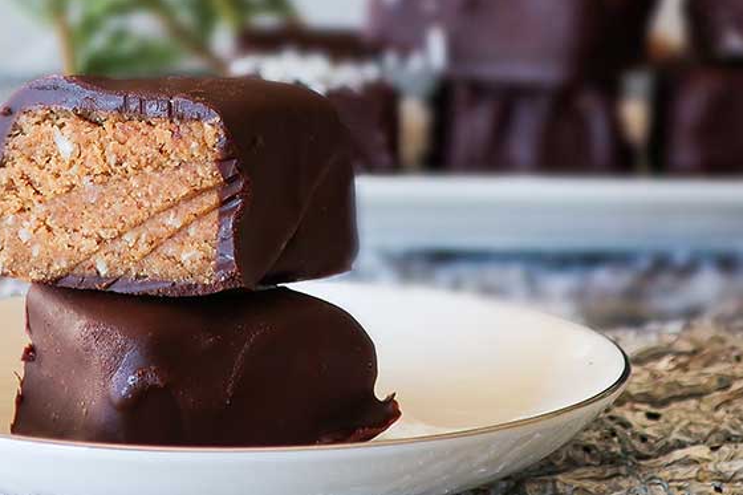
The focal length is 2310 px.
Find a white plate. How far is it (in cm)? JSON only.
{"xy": [430, 453], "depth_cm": 35.9}
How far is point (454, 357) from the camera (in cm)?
45.3
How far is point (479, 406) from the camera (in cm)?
43.6
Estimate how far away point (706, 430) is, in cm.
42.9
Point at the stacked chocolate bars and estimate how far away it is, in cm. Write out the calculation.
Pixel: (178, 260)
Edges: (11, 101), (361, 439)
Size in pixels = sqrt((361 - 11)**2 + (439 - 101)**2) = 487 px
Real size ~ 8.4 cm
Depth = focal length * real size / size in pixels = 2310 * 8.4 / 487 = 39.8 cm
